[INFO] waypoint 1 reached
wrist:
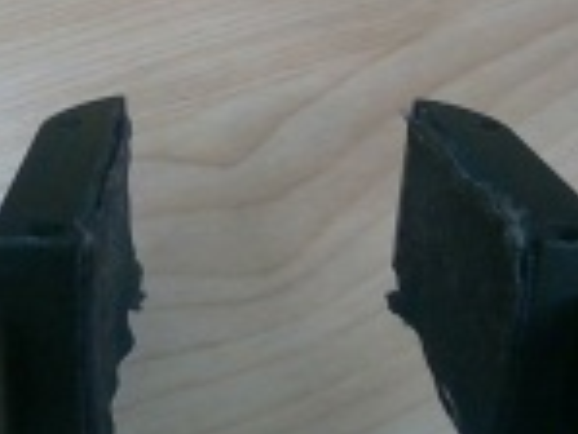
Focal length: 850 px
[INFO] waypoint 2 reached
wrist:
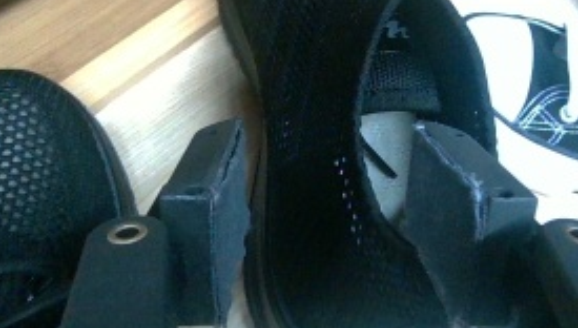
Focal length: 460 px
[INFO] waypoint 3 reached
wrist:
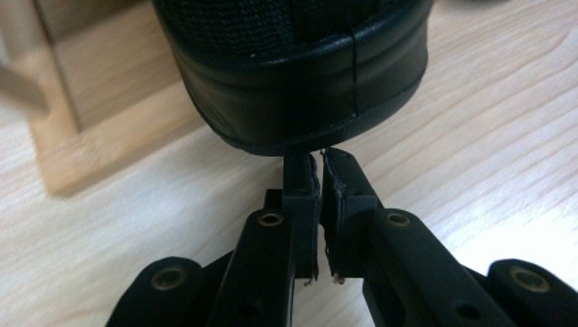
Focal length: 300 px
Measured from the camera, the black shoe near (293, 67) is 0.057 m away.
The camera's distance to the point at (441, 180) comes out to 0.122 m.
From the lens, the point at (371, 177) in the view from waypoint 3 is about 0.125 m away.
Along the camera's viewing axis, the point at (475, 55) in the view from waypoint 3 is 0.135 m out.
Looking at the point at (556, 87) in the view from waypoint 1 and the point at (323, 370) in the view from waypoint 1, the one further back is the point at (556, 87) in the view from waypoint 1.
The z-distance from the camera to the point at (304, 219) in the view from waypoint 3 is 0.076 m.
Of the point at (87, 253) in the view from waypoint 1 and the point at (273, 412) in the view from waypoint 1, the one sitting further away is the point at (273, 412) in the view from waypoint 1.
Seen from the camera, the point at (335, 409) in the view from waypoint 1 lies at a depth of 0.165 m.
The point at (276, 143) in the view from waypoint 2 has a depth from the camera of 0.175 m.
